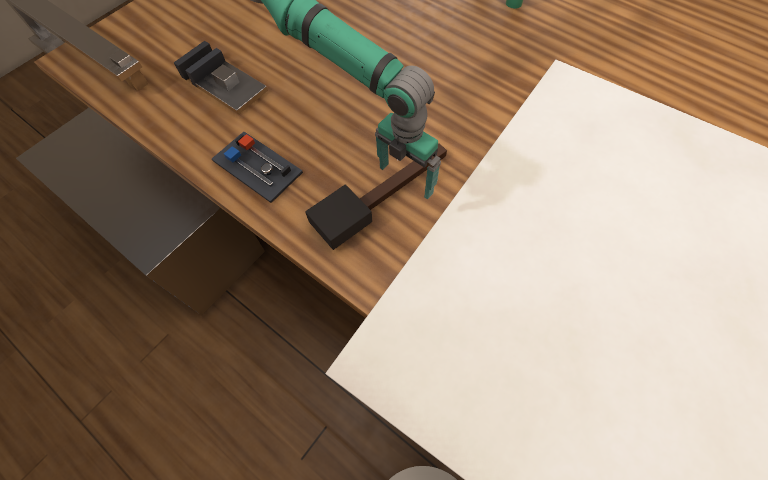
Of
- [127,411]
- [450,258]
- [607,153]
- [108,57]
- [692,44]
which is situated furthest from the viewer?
[127,411]

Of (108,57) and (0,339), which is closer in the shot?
(108,57)

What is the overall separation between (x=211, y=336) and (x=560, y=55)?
169.1 cm

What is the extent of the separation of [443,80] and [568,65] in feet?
1.358

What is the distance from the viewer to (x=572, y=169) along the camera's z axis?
3.822 ft

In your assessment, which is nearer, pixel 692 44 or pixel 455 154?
pixel 455 154

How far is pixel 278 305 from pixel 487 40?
131.0 cm

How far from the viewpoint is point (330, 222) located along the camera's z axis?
3.380ft

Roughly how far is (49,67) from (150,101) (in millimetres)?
416

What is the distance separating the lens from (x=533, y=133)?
122.6cm

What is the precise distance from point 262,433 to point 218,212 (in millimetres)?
837

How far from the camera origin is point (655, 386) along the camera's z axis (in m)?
0.901

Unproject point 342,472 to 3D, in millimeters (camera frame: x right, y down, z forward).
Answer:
(-149, 836, 1489)

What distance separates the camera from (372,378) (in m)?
0.917

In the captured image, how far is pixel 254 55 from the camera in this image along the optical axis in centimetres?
140.7

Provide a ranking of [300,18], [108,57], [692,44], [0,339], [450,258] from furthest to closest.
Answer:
[0,339] > [692,44] > [108,57] > [450,258] > [300,18]

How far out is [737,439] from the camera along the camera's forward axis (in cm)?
85.2

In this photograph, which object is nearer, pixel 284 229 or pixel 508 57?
pixel 284 229

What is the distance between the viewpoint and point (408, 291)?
100.8cm

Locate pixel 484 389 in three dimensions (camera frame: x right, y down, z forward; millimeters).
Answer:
(219, 326, 903)

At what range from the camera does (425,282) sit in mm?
1018

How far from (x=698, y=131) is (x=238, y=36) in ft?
4.951

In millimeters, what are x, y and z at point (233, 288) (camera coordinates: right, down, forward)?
(-660, 213, 1814)
